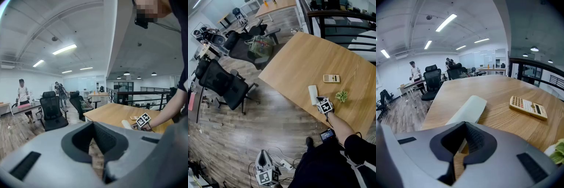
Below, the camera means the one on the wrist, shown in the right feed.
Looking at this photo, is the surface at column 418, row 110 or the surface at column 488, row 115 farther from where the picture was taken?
the surface at column 418, row 110

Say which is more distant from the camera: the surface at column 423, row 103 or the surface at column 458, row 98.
the surface at column 423, row 103

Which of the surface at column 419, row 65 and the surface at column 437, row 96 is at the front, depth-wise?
the surface at column 437, row 96

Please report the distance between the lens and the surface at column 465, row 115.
roughly 5.3 inches

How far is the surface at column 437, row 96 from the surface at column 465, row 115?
roughly 9.4 inches

